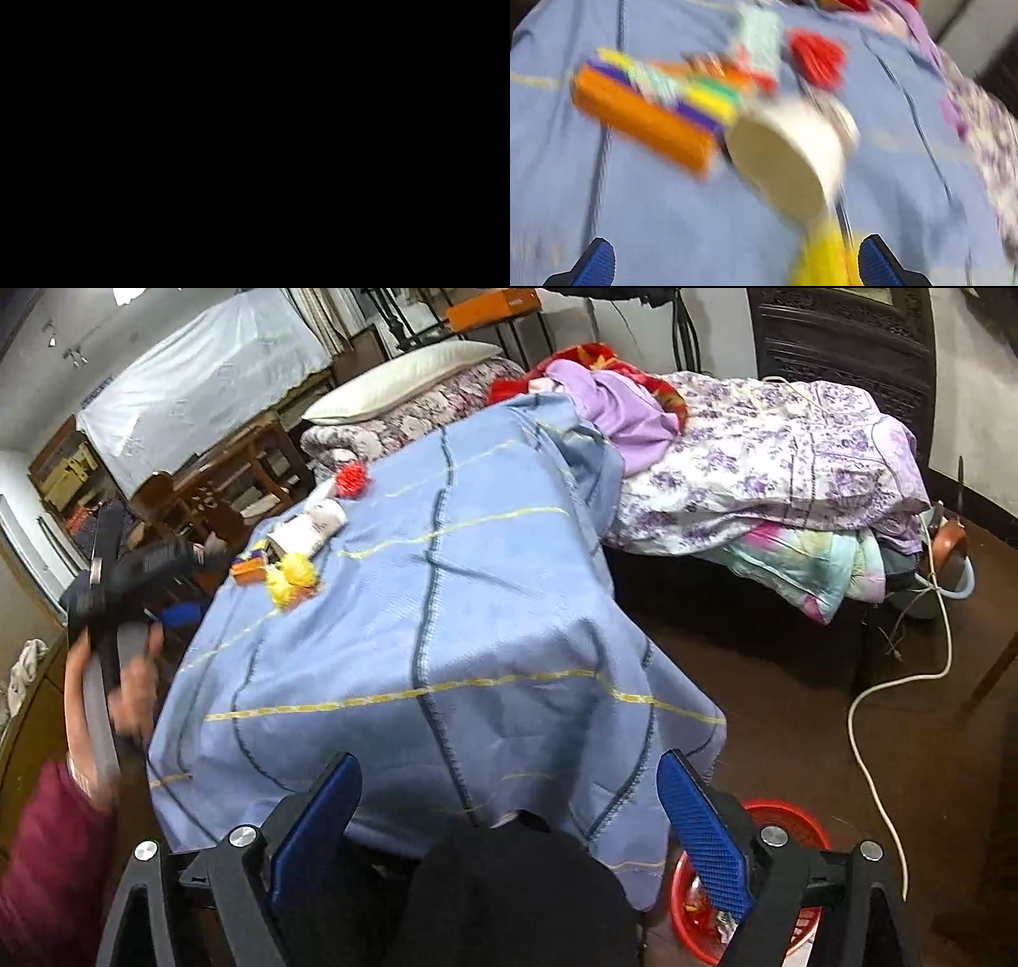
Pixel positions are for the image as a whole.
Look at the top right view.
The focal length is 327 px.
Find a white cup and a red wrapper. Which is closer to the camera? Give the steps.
White cup: at (789, 156), depth ≈ 18.4 cm
Red wrapper: at (818, 59), depth ≈ 28.3 cm
Depths: 18.4 < 28.3
Answer: white cup
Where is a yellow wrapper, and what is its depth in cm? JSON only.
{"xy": [818, 278], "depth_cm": 15.9}
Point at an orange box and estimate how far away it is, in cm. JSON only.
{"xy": [641, 119], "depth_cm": 18.5}
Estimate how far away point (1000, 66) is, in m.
0.936
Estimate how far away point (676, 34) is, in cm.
28.0
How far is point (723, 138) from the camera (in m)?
0.222
